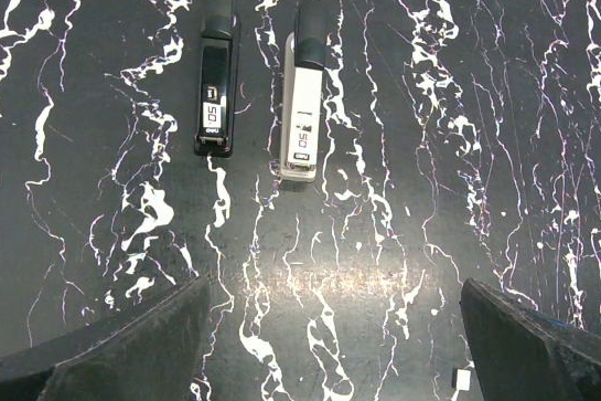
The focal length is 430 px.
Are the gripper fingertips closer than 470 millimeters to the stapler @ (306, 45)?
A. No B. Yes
B
